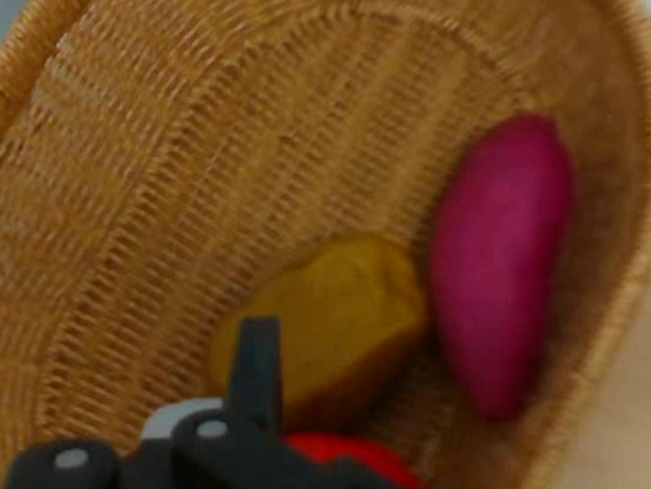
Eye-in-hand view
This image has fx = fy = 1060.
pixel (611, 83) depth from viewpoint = 15 in
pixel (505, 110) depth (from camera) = 17 in
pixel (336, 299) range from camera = 15 in
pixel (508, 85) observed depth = 17 in
